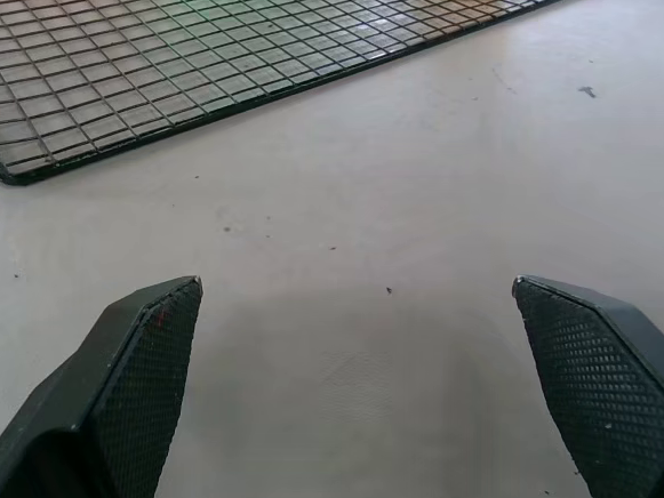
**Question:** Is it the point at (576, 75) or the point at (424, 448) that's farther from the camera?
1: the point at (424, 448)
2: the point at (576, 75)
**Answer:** 2

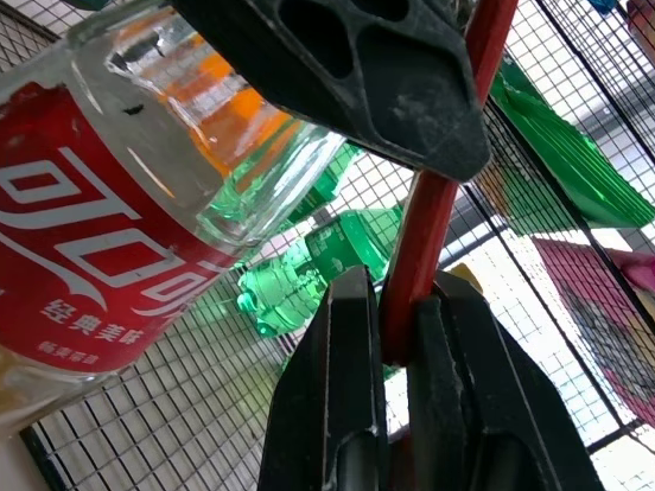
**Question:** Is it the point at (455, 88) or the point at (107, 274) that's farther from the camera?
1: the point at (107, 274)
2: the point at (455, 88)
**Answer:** 1

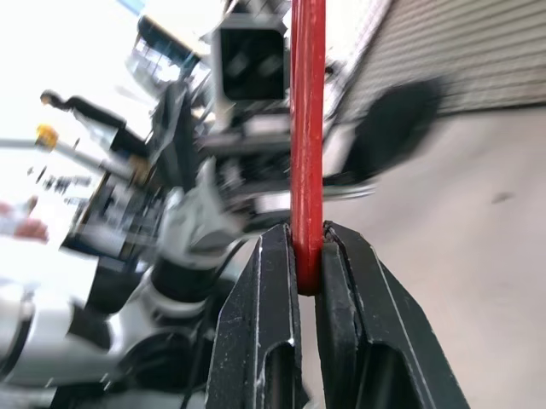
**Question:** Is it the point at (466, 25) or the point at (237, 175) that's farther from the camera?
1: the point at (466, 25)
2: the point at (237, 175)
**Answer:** 1

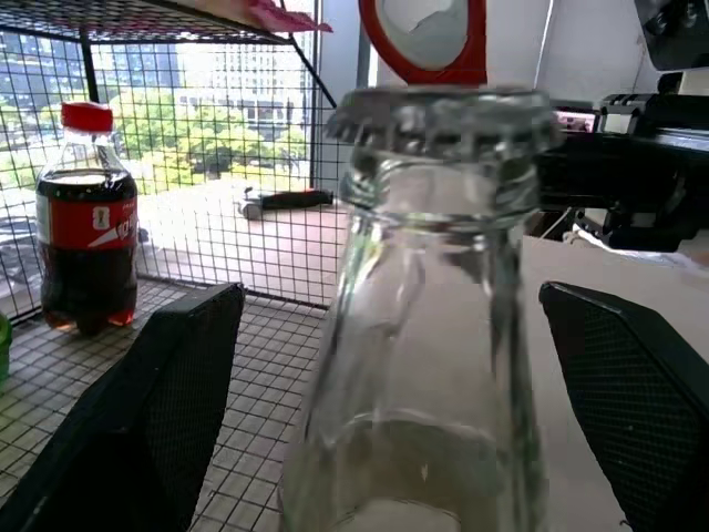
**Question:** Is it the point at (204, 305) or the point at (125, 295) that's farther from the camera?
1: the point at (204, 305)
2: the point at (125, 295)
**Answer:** 2

